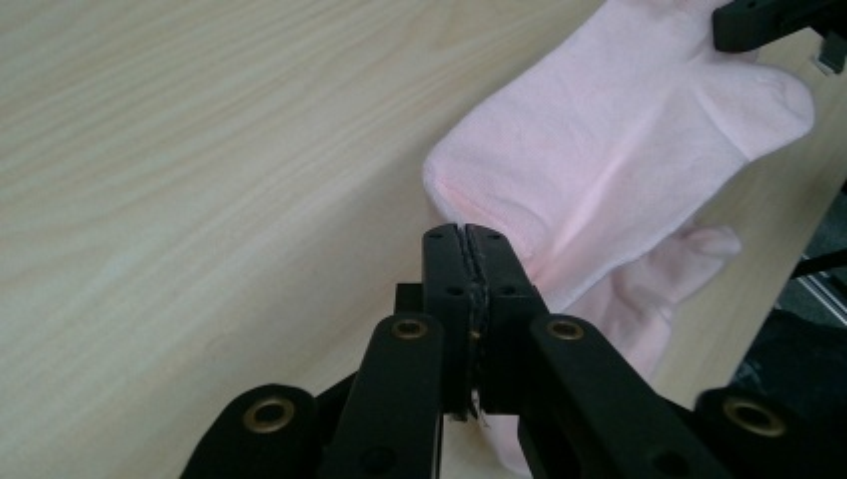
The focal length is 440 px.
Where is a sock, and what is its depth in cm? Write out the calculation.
Location: (586, 158)
Edges: (546, 56), (681, 222)
Apparent size = √((681 − 546)² + (222 − 56)²) = 214 px
Actual size ≈ 7.8 cm
Depth = focal length × actual size ÷ apparent size = 440 × 7.8 ÷ 214 = 16.0 cm
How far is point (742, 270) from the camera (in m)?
0.246
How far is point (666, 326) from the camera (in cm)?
21.2
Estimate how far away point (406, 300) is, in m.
0.091
